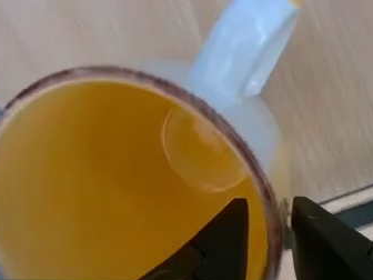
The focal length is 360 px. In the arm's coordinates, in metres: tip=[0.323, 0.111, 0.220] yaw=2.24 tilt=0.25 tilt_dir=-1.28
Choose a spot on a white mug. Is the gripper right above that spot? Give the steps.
White mug: at (129, 187)
Going straight down, the gripper lands at: (270, 213)
Offset right in the picture ≈ -0.065 m
Offset up in the picture ≈ -0.008 m (measured parallel to the ground, though from here the point appears above the landing spot)
Picture right, in the arm's axes = (cos(yaw), sin(yaw)) = (cos(2.24), sin(2.24)) = (-0.620, 0.784)
Picture up, in the arm's axes = (-sin(yaw), cos(yaw)) = (-0.784, -0.620)
Move = offset right × picture right + offset up × picture up = -0.065 × (-0.620, 0.784) + (-0.008) × (-0.784, -0.620) = (0.047, -0.046) m
Goal = tip + move = (0.323, 0.111) + (0.047, -0.046) = (0.370, 0.065) m
Length of the move = √(0.047² + (-0.046)²) = 0.066 m
Lined up (within 0.02 m)? 0.066 ≥ 0.02, so no
